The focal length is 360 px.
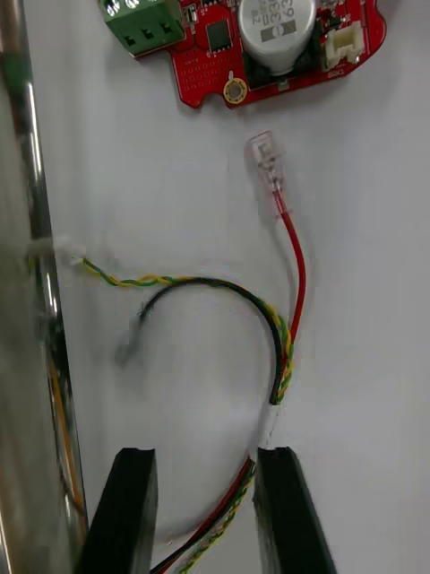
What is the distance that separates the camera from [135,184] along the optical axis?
10.4 centimetres

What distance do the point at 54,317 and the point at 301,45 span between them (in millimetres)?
99

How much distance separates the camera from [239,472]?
0.128 m

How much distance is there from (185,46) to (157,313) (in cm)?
7.5

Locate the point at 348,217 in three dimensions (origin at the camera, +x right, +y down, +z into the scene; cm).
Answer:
(4.2, -2.0, 10.4)

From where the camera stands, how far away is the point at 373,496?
0.424 feet

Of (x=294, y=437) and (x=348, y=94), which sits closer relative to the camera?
(x=348, y=94)

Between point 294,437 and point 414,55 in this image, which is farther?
point 294,437

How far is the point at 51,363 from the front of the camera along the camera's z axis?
0.372 ft

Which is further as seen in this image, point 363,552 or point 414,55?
point 363,552

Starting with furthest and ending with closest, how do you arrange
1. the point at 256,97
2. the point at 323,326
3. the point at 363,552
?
the point at 363,552
the point at 323,326
the point at 256,97

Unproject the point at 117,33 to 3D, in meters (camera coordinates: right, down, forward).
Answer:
(-0.022, -0.061, 0.084)

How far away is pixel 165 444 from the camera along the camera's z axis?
125 millimetres

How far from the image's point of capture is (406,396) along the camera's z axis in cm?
11.9

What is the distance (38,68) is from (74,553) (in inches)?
6.41

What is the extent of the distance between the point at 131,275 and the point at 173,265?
14mm

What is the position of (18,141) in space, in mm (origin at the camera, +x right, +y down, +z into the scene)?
(-52, -40, 96)

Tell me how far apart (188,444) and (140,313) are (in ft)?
0.167

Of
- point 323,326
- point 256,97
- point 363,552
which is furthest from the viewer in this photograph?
point 363,552

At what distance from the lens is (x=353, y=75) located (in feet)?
0.312

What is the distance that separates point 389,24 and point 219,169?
0.057 m

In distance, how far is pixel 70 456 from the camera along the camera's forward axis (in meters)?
0.124

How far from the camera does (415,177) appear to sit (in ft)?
0.332
